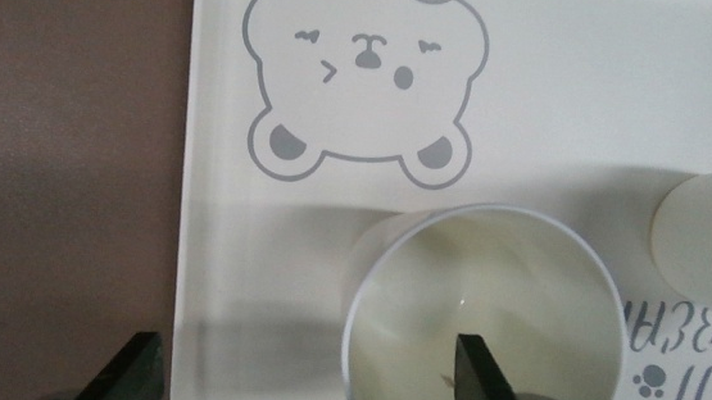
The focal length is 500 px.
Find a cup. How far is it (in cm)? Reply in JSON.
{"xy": [699, 222], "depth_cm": 19.4}
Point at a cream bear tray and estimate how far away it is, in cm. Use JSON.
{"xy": [382, 71], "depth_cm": 20.8}
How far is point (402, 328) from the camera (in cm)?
20.9
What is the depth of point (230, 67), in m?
0.200
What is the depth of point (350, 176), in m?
0.207
